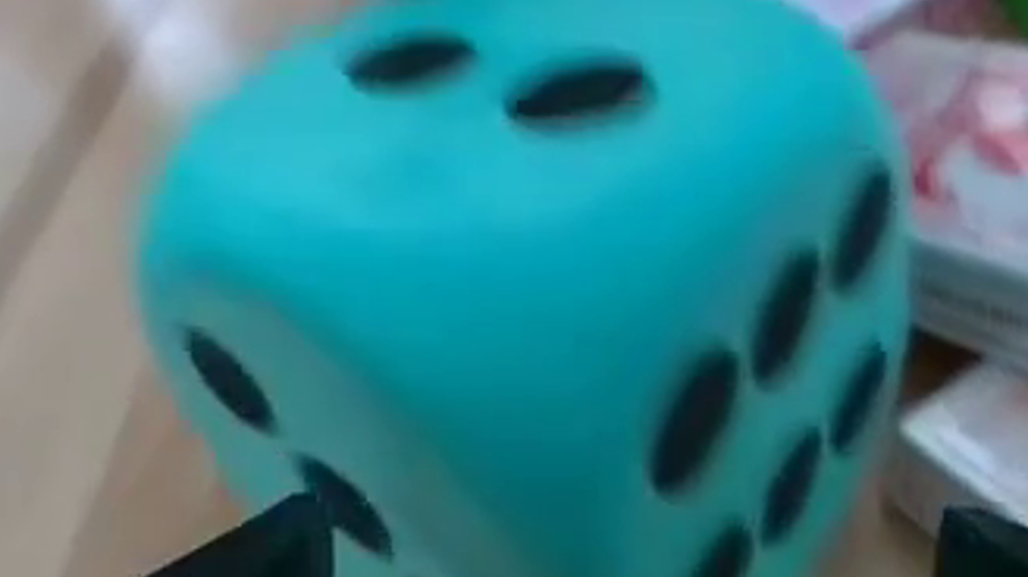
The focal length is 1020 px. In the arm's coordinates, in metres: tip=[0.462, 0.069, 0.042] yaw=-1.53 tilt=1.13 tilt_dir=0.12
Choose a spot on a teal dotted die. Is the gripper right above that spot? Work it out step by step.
Teal dotted die: pixel (524, 243)
Where the gripper would land: (642, 542)
Offset right in the picture: about -0.007 m
Offset up in the picture: about 0.017 m
Picture right, in the arm's axes = (cos(yaw), sin(yaw)) = (cos(-1.53), sin(-1.53)) = (0.041, -0.999)
Picture up, in the arm's axes = (-sin(yaw), cos(yaw)) = (0.999, 0.041)
Move = offset right * picture right + offset up * picture up = -0.007 * (0.041, -0.999) + 0.017 * (0.999, 0.041) = (0.017, 0.008) m
Goal = tip + move = (0.462, 0.069) + (0.017, 0.008) = (0.479, 0.077) m
Length of the move = sqrt(0.017^2 + 0.008^2) = 0.019 m
Lined up (within 0.02 m)? 0.019 < 0.02, so yes
